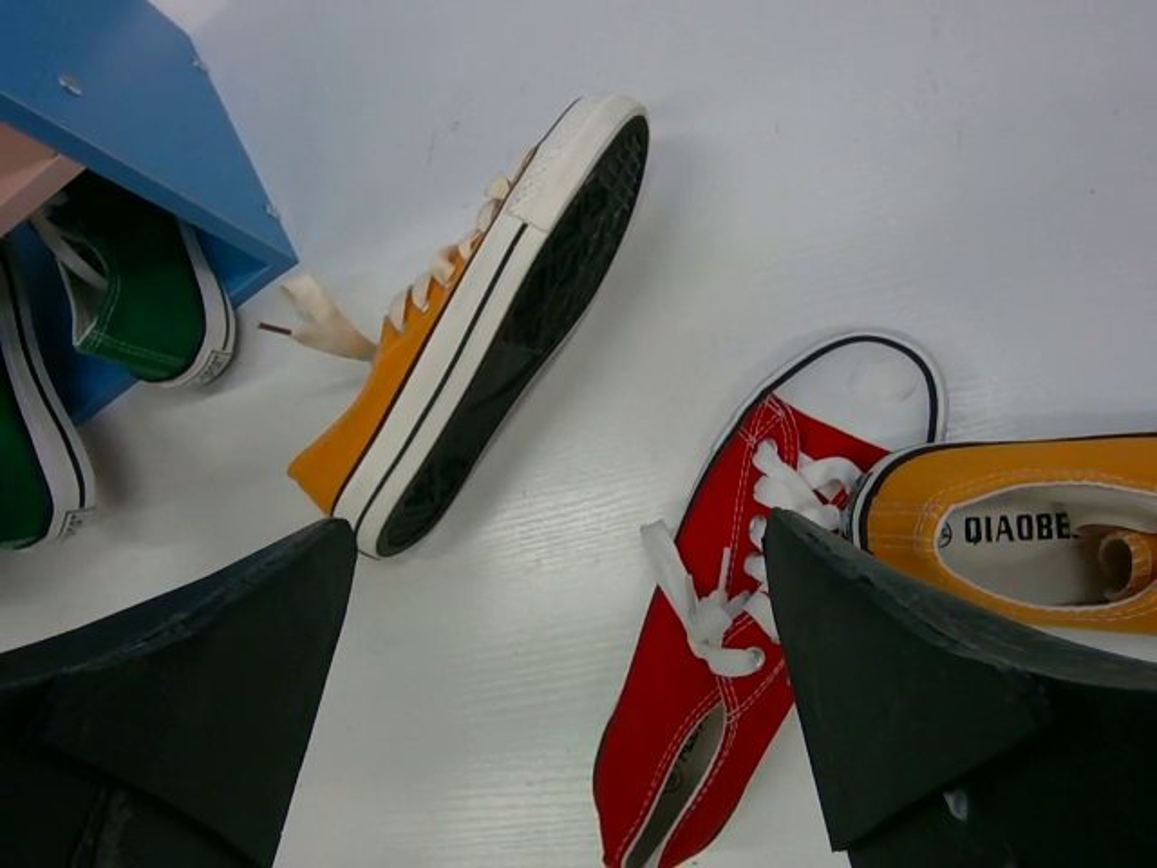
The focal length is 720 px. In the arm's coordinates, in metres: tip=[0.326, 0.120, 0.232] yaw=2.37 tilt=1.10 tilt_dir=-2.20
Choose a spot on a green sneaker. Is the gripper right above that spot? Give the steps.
Green sneaker: at (46, 471)
Where the gripper would land: (682, 560)
Error right in the picture ≈ -0.327 m
Error up in the picture ≈ 0.053 m
Picture right, in the arm's axes = (cos(yaw), sin(yaw)) = (cos(2.37), sin(2.37)) = (-0.717, 0.697)
Picture up, in the arm's axes = (-sin(yaw), cos(yaw)) = (-0.697, -0.717)
Move = error right * picture right + error up * picture up = -0.327 * (-0.717, 0.697) + 0.053 * (-0.697, -0.717) = (0.198, -0.266) m
Target = tip + move = (0.326, 0.120) + (0.198, -0.266) = (0.524, -0.146) m
Length of the move = sqrt(0.198^2 + (-0.266)^2) = 0.332 m
Lined up (within 0.02 m)? 0.332 >= 0.02, so no
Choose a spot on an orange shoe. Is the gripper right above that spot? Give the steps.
Orange shoe: at (476, 326)
Where the gripper would land: (682, 560)
Error right in the picture ≈ -0.075 m
Error up in the picture ≈ 0.097 m
Picture right, in the arm's axes = (cos(yaw), sin(yaw)) = (cos(2.37), sin(2.37)) = (-0.717, 0.697)
Picture up, in the arm's axes = (-sin(yaw), cos(yaw)) = (-0.697, -0.717)
Move = error right * picture right + error up * picture up = -0.075 * (-0.717, 0.697) + 0.097 * (-0.697, -0.717) = (-0.014, -0.122) m
Target = tip + move = (0.326, 0.120) + (-0.014, -0.122) = (0.312, -0.002) m
Length of the move = sqrt((-0.014)^2 + (-0.122)^2) = 0.123 m
Lined up (within 0.02 m)? 0.123 >= 0.02, so no
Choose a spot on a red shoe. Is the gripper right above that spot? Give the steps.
Red shoe: at (705, 700)
Where the gripper would land: (682, 560)
Error right in the picture ≈ 0.009 m
Error up in the picture ≈ -0.055 m
Picture right, in the arm's axes = (cos(yaw), sin(yaw)) = (cos(2.37), sin(2.37)) = (-0.717, 0.697)
Picture up, in the arm's axes = (-sin(yaw), cos(yaw)) = (-0.697, -0.717)
Move = error right * picture right + error up * picture up = 0.009 * (-0.717, 0.697) + (-0.055) * (-0.697, -0.717) = (0.032, 0.046) m
Target = tip + move = (0.326, 0.120) + (0.032, 0.046) = (0.358, 0.166) m
Length of the move = sqrt(0.032^2 + 0.046^2) = 0.056 m
Lined up (within 0.02 m)? 0.056 >= 0.02, so no
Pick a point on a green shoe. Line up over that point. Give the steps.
Green shoe: at (147, 297)
Where the gripper would land: (682, 560)
Error right in the picture ≈ -0.274 m
Error up in the picture ≈ 0.144 m
Picture right, in the arm's axes = (cos(yaw), sin(yaw)) = (cos(2.37), sin(2.37)) = (-0.717, 0.697)
Picture up, in the arm's axes = (-sin(yaw), cos(yaw)) = (-0.697, -0.717)
Move = error right * picture right + error up * picture up = -0.274 * (-0.717, 0.697) + 0.144 * (-0.697, -0.717) = (0.096, -0.294) m
Target = tip + move = (0.326, 0.120) + (0.096, -0.294) = (0.422, -0.174) m
Length of the move = sqrt(0.096^2 + (-0.294)^2) = 0.309 m
Already lined up (within 0.02 m)? 0.309 >= 0.02, so no
